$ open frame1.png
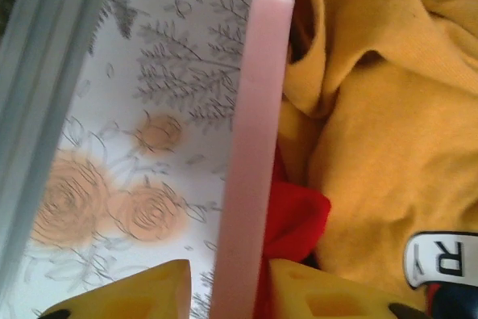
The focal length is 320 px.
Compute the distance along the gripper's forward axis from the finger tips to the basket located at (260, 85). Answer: roughly 0.4in
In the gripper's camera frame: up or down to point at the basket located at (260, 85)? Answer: up
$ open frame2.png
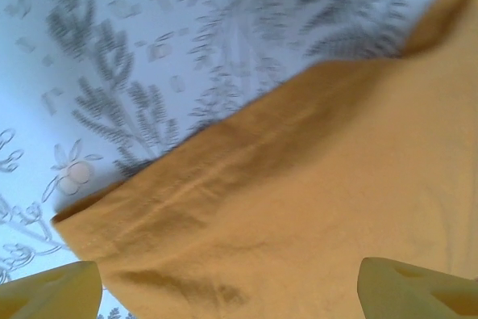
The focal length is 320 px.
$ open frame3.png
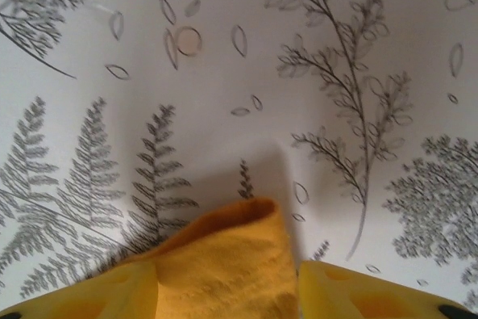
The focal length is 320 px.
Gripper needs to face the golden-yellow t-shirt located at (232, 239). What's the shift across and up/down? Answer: 0.0in right and 0.3in up
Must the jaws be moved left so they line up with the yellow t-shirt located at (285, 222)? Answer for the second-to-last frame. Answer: no
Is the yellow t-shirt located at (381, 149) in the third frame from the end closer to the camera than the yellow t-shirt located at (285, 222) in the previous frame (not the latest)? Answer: yes
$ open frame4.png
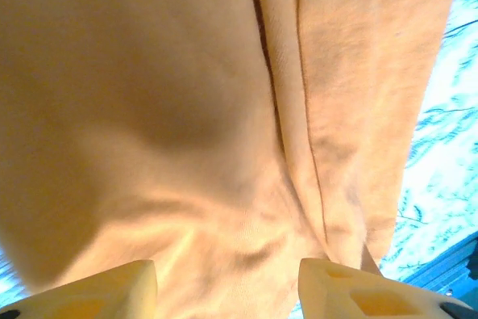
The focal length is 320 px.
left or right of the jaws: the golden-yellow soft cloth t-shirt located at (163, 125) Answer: left
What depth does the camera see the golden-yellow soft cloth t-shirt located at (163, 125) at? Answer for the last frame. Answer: roughly 3.8in
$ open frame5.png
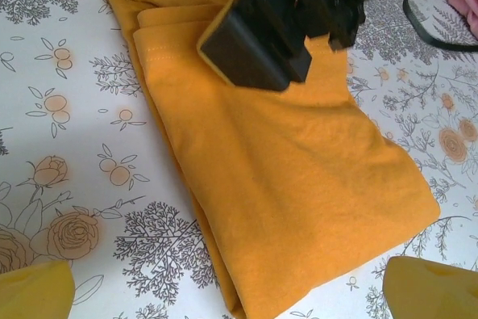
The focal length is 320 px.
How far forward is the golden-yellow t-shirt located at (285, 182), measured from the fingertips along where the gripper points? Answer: roughly 3.9in
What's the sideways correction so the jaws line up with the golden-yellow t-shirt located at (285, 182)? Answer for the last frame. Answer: 1.4in right
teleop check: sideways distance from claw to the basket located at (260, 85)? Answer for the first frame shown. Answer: 0.3in right
